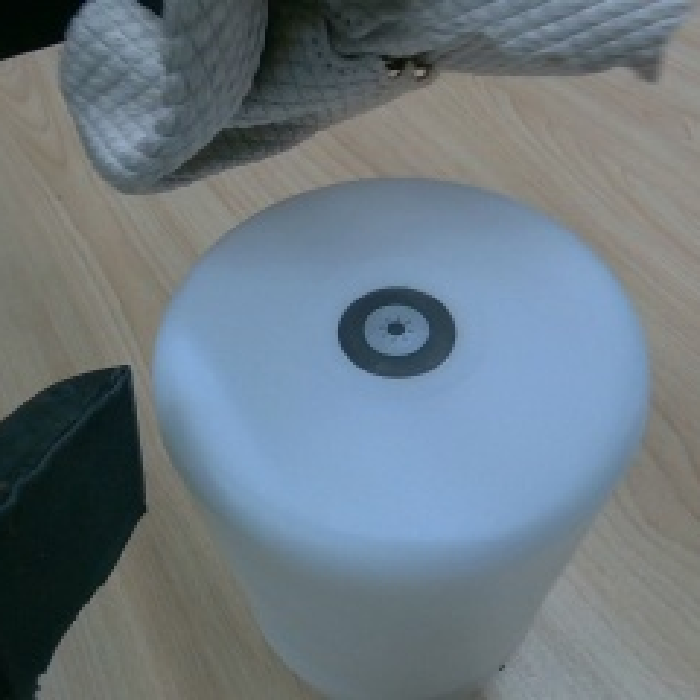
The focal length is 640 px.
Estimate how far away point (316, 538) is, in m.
0.09
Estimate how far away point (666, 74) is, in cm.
37.5
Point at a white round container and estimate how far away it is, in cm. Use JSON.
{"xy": [403, 363], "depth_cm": 10.1}
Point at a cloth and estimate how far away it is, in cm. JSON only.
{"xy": [205, 80], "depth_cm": 9.5}
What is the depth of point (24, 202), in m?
0.32
